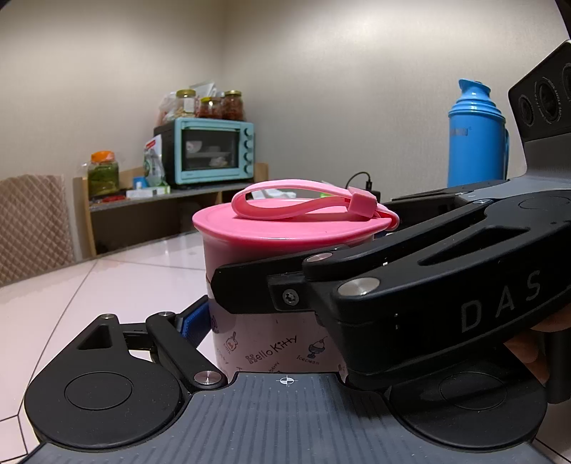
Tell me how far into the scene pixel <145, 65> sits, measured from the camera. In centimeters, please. 101.7 centimeters
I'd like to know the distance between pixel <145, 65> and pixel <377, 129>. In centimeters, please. 116.1 centimeters
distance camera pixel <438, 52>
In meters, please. 0.721 meters
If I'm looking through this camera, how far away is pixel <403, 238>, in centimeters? 6.9 centimeters
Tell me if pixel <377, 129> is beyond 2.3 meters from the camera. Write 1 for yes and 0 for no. 0
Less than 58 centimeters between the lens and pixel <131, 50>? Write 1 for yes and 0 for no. 0
